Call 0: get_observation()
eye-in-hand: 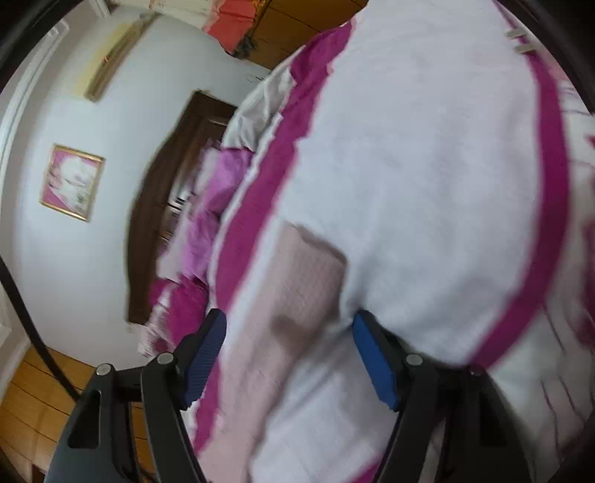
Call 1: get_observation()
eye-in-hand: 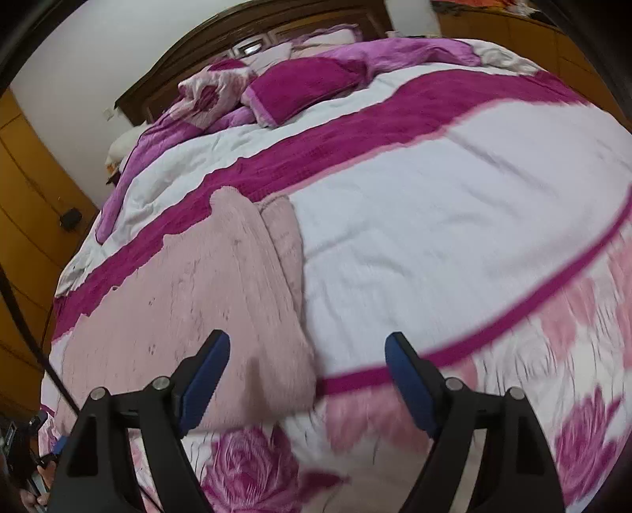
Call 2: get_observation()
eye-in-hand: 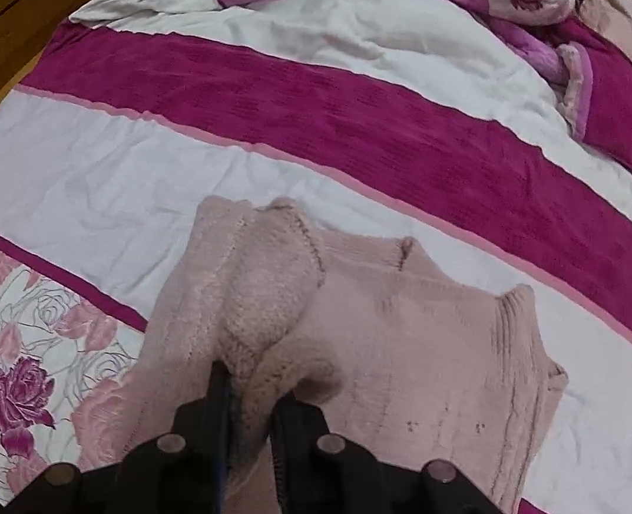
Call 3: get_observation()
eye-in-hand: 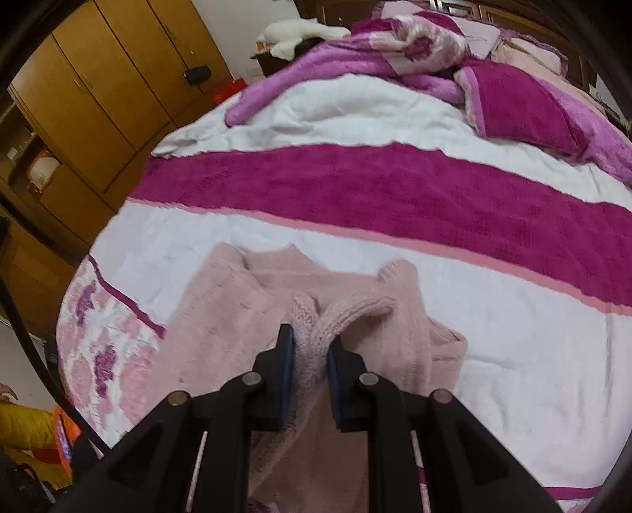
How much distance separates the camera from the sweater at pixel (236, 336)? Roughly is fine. 18 centimeters
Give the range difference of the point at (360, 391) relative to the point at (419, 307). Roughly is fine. -8 centimeters
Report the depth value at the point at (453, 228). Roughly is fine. 21 centimeters
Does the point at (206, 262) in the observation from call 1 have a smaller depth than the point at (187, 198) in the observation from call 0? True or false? True
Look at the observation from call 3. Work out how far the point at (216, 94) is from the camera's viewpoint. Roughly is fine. 167 centimeters
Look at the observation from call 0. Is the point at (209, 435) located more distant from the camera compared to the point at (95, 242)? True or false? False
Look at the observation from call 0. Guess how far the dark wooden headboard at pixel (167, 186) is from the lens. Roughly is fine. 153 centimeters
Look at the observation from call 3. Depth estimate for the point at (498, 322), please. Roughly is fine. 16 centimeters
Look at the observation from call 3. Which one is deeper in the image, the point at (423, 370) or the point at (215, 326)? The point at (215, 326)
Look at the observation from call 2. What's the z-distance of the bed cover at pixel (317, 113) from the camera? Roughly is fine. 37 centimeters
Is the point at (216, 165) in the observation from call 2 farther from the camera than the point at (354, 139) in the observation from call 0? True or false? True
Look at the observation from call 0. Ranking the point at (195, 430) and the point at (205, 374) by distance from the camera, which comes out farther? The point at (195, 430)
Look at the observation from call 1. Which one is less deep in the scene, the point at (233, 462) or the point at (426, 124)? The point at (233, 462)
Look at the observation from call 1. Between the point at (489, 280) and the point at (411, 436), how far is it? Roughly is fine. 11 centimeters
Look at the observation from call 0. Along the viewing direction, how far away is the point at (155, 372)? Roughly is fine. 6 centimeters
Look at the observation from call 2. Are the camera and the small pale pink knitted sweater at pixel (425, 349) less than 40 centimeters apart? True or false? True
